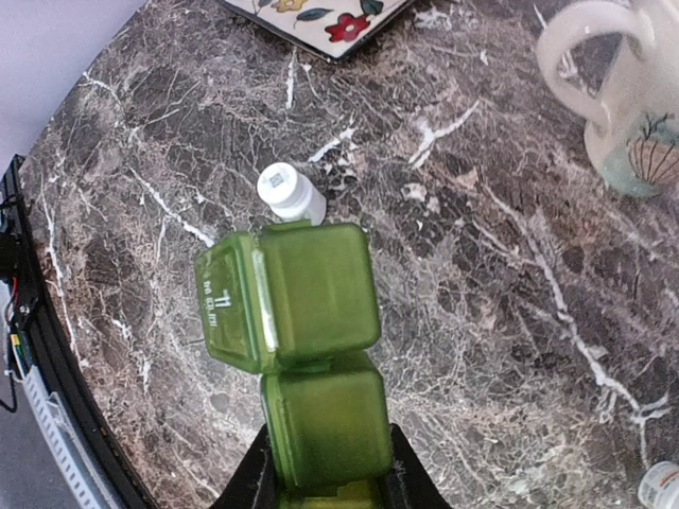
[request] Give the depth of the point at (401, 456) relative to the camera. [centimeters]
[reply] 7.4
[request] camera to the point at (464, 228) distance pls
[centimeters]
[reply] 21.5
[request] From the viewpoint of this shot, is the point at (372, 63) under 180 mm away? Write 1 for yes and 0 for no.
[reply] 0
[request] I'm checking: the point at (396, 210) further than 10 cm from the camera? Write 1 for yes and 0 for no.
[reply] 1
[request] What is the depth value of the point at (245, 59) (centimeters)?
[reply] 29.8
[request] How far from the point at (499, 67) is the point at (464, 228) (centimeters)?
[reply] 13.0
